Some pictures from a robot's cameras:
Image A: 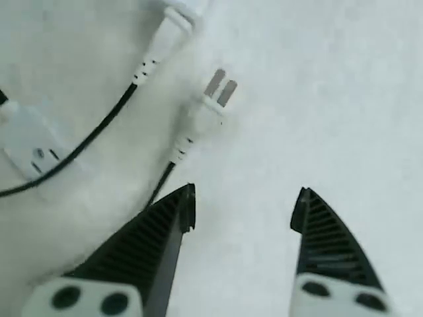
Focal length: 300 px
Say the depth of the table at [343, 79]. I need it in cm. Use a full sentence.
The range from the camera to the table at [343, 79] is 16.6 cm.
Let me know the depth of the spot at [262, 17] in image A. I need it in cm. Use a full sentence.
The camera is separated from the spot at [262, 17] in image A by 16.1 cm.
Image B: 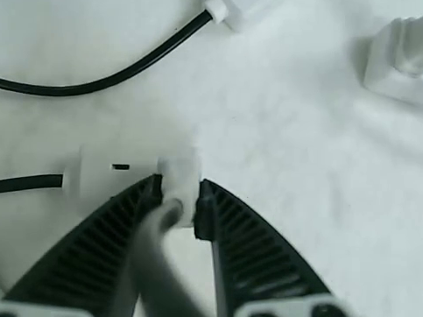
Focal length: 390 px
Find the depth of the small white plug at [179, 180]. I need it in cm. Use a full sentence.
From the viewpoint of this photo, the small white plug at [179, 180] is 12.9 cm away.
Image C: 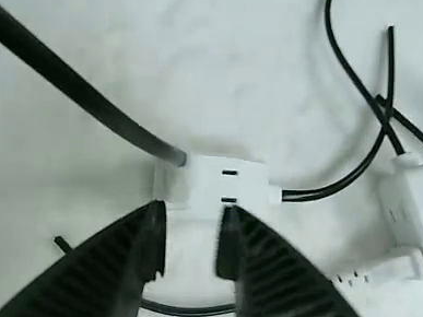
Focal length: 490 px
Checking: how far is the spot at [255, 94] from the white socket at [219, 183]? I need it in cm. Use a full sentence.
Measured point to point, the spot at [255, 94] and the white socket at [219, 183] are 5.3 cm apart.
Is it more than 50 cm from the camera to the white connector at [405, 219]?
No.
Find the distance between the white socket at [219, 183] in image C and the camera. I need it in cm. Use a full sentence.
Relative to the camera, the white socket at [219, 183] in image C sits at a depth of 21.3 cm.
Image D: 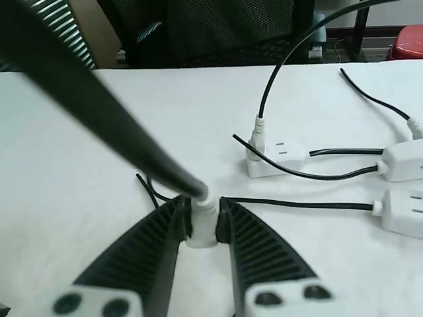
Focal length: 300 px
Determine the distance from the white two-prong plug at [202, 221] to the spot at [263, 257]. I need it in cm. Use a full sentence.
The estimated distance from the spot at [263, 257] to the white two-prong plug at [202, 221] is 3.7 cm.
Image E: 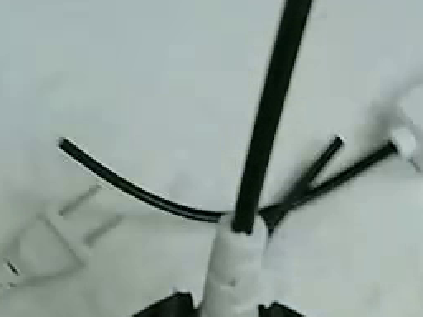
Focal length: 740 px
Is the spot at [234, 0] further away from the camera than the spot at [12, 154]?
Yes.
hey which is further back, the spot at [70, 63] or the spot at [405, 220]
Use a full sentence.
Depth comparison of the spot at [70, 63] and the spot at [405, 220]: the farther is the spot at [70, 63].
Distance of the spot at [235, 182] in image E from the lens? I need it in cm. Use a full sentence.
The z-distance from the camera to the spot at [235, 182] in image E is 27.4 cm.
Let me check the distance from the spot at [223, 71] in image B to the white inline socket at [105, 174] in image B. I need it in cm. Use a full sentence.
A straight line from the spot at [223, 71] in image B to the white inline socket at [105, 174] in image B would be 7.3 cm long.
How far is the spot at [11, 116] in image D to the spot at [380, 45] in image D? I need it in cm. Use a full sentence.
In the real scene, the spot at [11, 116] in image D and the spot at [380, 45] in image D are separated by 211.1 cm, point to point.
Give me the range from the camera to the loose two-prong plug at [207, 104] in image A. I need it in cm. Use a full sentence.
Relative to the camera, the loose two-prong plug at [207, 104] in image A sits at a depth of 16.9 cm.
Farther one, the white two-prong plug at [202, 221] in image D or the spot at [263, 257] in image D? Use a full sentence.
Of the white two-prong plug at [202, 221] in image D and the spot at [263, 257] in image D, the one farther from the camera is the white two-prong plug at [202, 221] in image D.
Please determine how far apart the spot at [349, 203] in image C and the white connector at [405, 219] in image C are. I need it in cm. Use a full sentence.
The vector from the spot at [349, 203] in image C to the white connector at [405, 219] in image C has a length of 2.5 cm.
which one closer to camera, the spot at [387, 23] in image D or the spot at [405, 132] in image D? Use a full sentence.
Measured from the camera, the closer of the spot at [387, 23] in image D and the spot at [405, 132] in image D is the spot at [405, 132] in image D.
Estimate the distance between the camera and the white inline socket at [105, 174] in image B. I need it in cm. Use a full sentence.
Looking through the camera, the white inline socket at [105, 174] in image B is about 16.8 cm away.
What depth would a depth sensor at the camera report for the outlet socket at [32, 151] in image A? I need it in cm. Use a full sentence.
Seen from the camera, the outlet socket at [32, 151] in image A lies at a depth of 17.2 cm.
